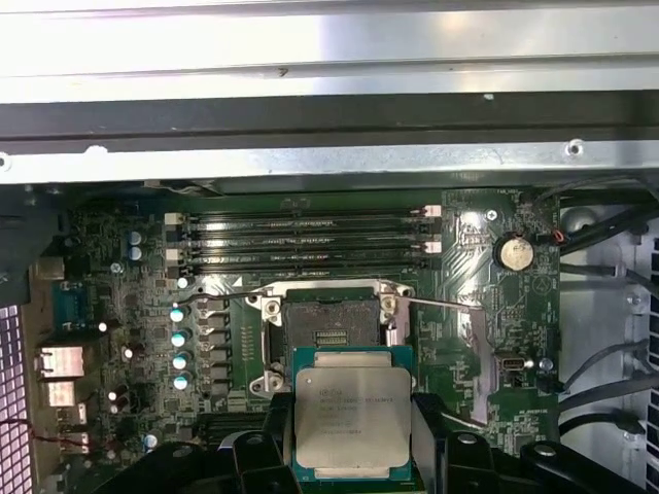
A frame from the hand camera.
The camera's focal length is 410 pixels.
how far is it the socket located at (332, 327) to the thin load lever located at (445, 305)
0.071 metres.

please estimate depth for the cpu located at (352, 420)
0.153 metres.

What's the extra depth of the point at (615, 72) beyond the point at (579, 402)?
0.046 metres.

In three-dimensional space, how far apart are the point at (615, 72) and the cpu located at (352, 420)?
0.285 metres.

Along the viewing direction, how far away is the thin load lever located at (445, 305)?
0.251 metres.

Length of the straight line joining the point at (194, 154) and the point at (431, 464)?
0.107 metres.

